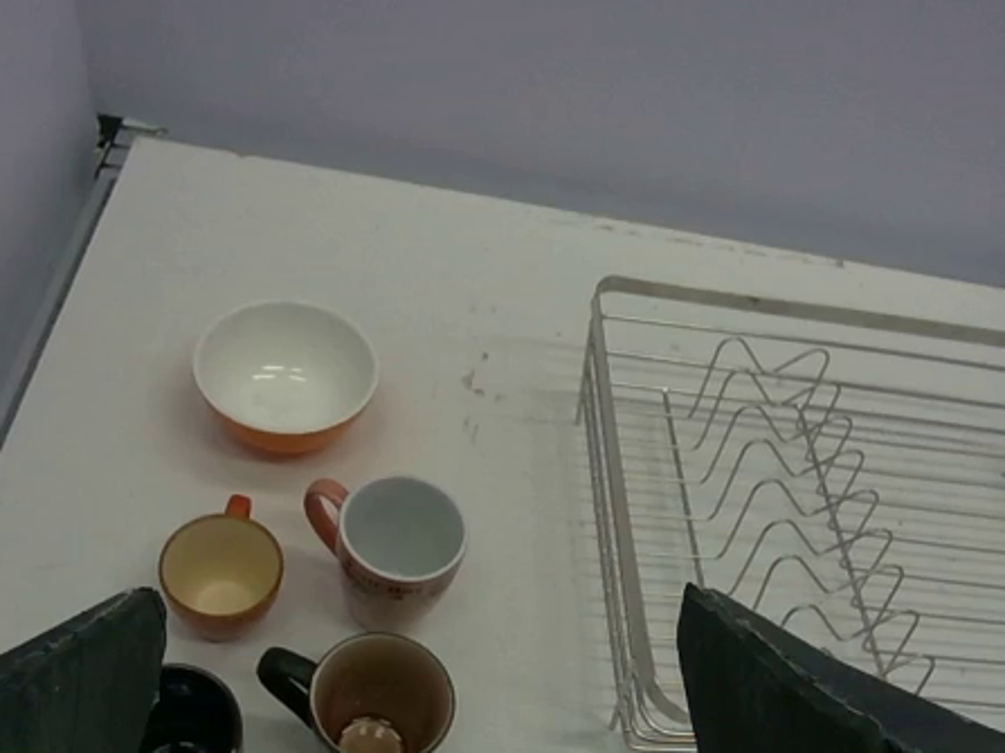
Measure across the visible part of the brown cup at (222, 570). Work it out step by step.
Physical span ≈ 6.7 cm
Edges: (189, 523), (258, 621)
Span in pixels = √((258 − 189)² + (621 − 523)²) = 120 px
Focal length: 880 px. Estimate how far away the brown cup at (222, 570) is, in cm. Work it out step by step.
Depth = focal length × physical span / span in pixels = 880 × 6.7 / 120 = 49.1 cm
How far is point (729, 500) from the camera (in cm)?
62.6
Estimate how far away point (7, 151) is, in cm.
60.1
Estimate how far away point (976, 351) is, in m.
0.785
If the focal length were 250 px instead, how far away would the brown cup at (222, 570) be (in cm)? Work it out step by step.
Depth = focal length × physical span / span in pixels = 250 × 6.7 / 120 = 14.0 cm
